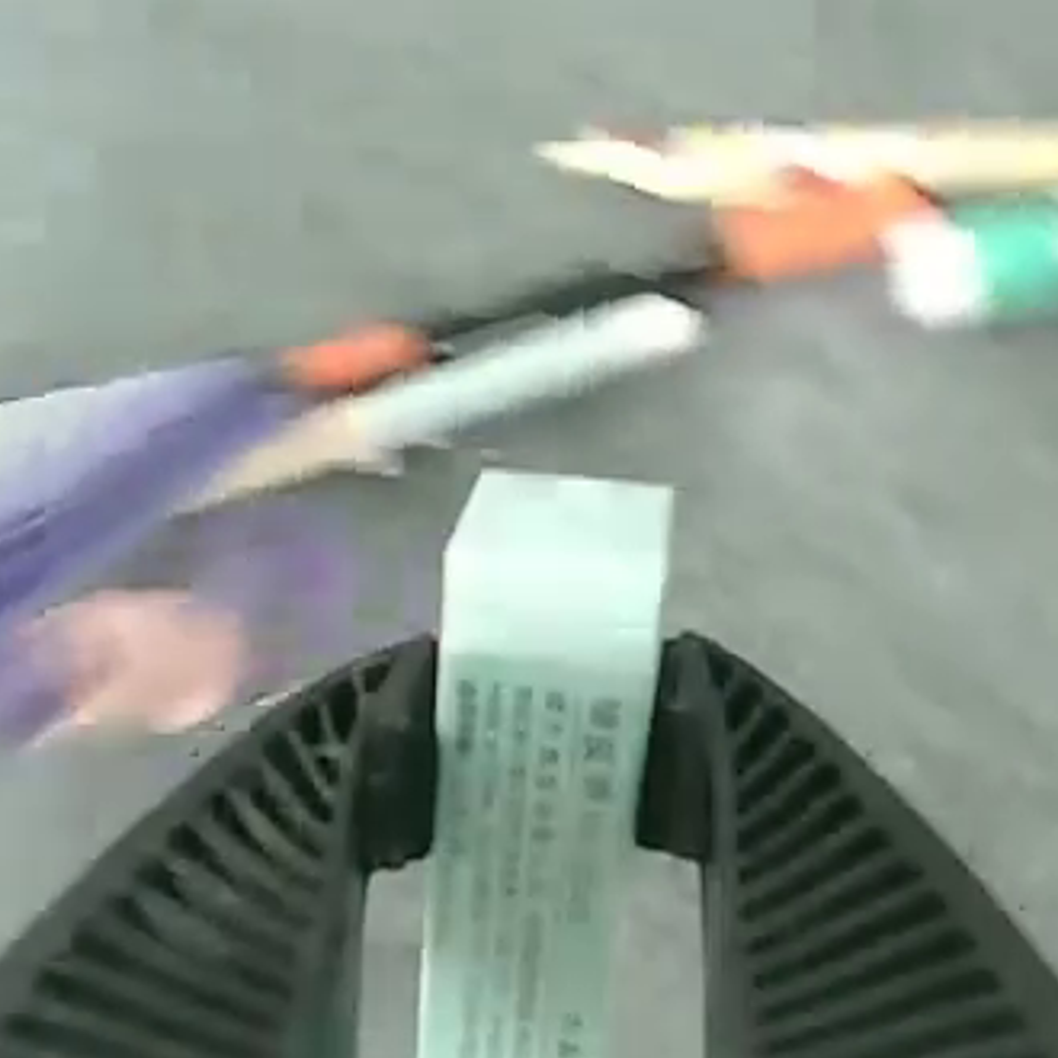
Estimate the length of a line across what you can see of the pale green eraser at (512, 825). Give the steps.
Real size ≈ 1.7 cm
Opposite edges: (435, 819), (633, 835)
Apparent size = √((633 − 435)² + (835 − 819)²) = 199 px
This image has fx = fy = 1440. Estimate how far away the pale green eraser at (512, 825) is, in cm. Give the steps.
Distance from the camera = focal length × real size ÷ apparent size = 1440 × 1.7 ÷ 199 = 12.3 cm
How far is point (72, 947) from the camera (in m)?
0.090
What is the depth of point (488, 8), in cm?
32.9
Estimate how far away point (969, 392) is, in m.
0.309
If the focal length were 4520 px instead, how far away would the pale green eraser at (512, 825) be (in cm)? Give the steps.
Distance from the camera = focal length × real size ÷ apparent size = 4520 × 1.7 ÷ 199 = 38.6 cm
